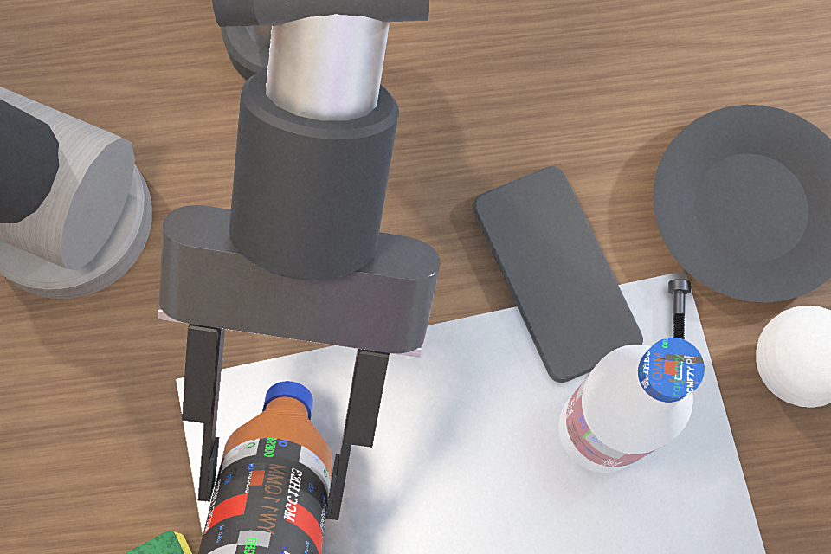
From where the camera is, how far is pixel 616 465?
0.775m

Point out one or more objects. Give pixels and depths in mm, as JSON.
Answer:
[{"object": "bottle", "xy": [272, 481], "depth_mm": 658}]

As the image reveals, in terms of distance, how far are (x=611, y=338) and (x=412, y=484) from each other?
6.57 inches

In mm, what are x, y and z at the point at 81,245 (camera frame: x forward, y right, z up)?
(775, -210, 20)

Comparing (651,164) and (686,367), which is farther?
(651,164)

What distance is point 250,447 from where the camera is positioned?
26.87 inches

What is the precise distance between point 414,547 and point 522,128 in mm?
305

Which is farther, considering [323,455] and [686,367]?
[323,455]

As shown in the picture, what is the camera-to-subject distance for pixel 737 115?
871mm

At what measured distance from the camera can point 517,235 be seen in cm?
85.7

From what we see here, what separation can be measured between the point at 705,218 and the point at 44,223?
1.458ft

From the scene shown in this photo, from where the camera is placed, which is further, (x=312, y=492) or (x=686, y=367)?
(x=312, y=492)

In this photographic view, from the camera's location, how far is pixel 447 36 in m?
0.905

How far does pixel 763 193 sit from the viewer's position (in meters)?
0.870

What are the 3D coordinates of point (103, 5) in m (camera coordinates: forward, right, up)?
(0.910, -0.230, 0.200)

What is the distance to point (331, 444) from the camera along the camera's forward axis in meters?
0.828

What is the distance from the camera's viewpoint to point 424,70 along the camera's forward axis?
0.898 meters

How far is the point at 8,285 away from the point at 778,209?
0.541 metres
